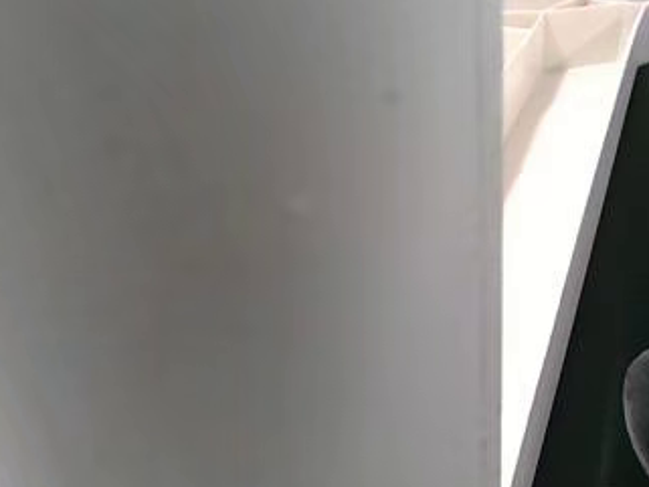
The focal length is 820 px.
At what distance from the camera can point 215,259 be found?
5.2cm

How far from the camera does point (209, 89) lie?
4.8 centimetres

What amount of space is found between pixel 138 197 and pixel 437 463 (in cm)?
2.8

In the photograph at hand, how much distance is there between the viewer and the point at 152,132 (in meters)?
0.049

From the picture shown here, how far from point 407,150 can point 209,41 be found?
0.046ft

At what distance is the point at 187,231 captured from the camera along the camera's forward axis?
0.168 feet

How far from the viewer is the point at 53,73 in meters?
0.047

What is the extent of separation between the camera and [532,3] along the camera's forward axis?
1.894ft

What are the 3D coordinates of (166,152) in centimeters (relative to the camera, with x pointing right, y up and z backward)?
(-0.9, 0.5, -4.9)

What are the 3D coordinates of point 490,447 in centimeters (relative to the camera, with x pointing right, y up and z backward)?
(1.3, -1.6, -6.3)

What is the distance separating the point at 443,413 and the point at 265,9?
30mm

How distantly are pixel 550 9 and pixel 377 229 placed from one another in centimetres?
55.5

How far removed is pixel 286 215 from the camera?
2.03 inches

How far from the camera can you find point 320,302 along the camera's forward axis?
0.176 feet

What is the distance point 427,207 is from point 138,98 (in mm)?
20

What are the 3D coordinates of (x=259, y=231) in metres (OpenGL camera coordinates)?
(-0.004, 0.001, -0.052)

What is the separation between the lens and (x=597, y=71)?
0.555 meters
